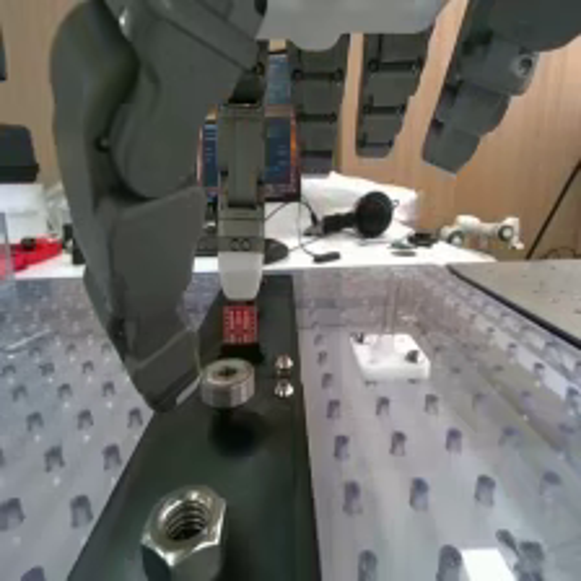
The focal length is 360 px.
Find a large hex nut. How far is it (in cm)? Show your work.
Pixel: (175, 545)
Opposite edges: (143, 534), (224, 534)
Size in pixels = 224 − 143 = 81 px
True size ≈ 1.9 cm
Depth = focal length × true size / size in pixels = 360 × 1.9 / 81 = 8.4 cm
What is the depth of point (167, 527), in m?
0.09
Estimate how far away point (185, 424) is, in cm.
15.1
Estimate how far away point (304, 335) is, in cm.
24.9
